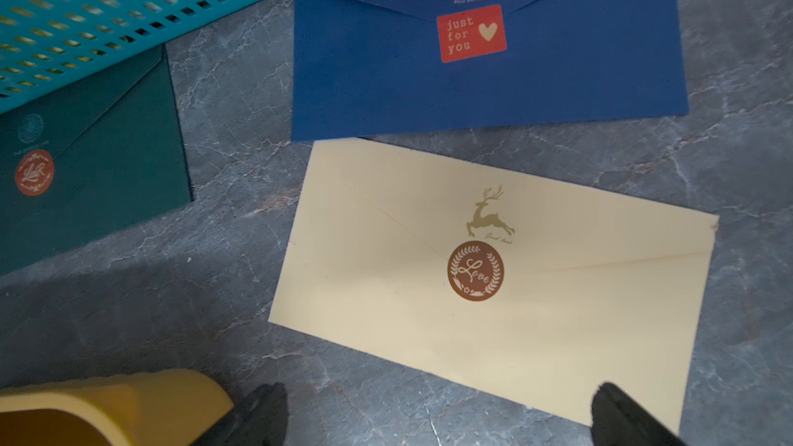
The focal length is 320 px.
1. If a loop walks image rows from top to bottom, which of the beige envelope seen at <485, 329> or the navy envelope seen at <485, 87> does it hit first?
The navy envelope.
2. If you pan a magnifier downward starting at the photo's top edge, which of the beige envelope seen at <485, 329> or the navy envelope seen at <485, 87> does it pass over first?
The navy envelope.
